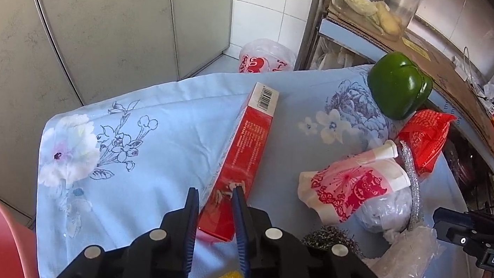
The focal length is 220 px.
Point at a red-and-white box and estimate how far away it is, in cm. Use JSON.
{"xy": [242, 152], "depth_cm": 14.8}
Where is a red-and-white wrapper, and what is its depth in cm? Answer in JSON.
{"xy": [336, 190], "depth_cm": 14.0}
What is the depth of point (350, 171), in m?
0.139
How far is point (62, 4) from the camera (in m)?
0.317
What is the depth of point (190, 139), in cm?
19.8
